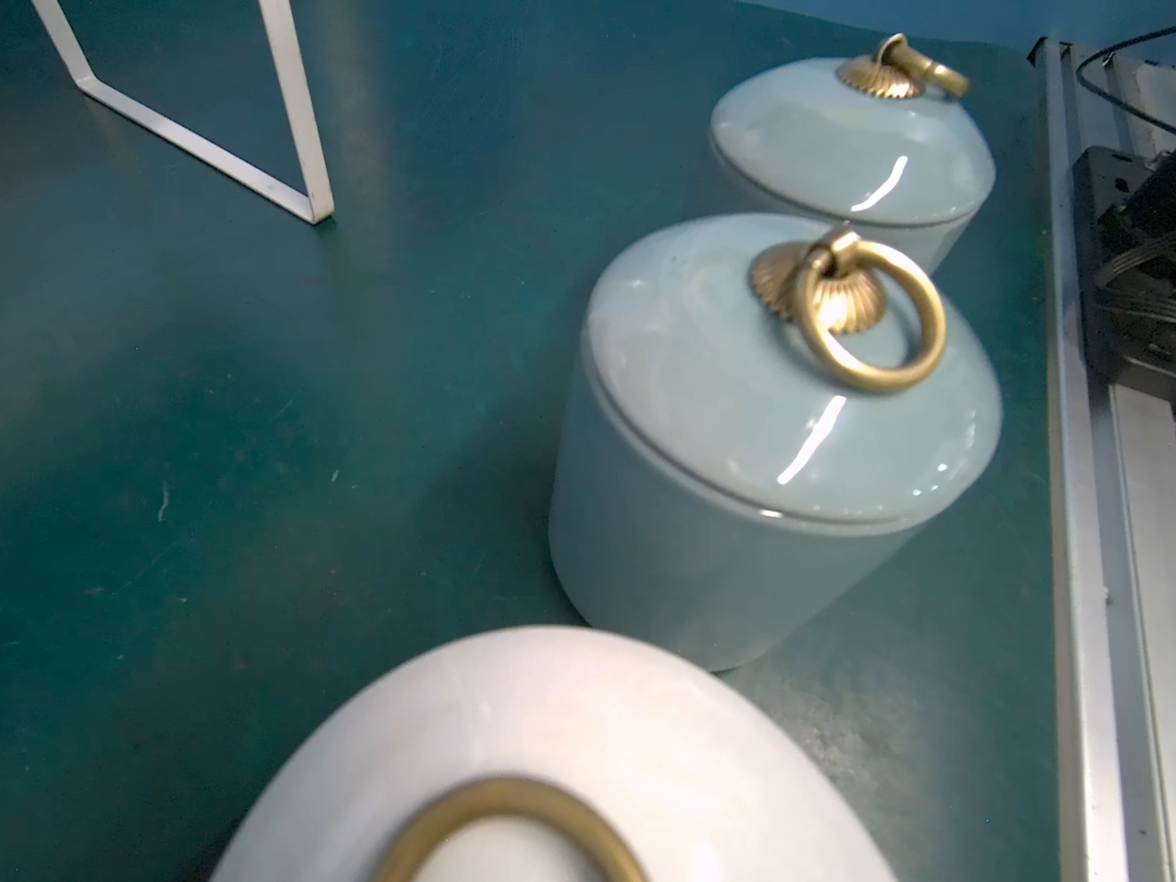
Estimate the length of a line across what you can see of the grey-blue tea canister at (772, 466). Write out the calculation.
Real size ≈ 7.0 cm
Endpoints: (606, 269), (864, 574)
Apparent size = sqrt((864 - 606)^2 + (574 - 269)^2) = 399 px
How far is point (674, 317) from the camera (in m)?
0.089
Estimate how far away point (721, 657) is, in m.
0.127
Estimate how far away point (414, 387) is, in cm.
18.5
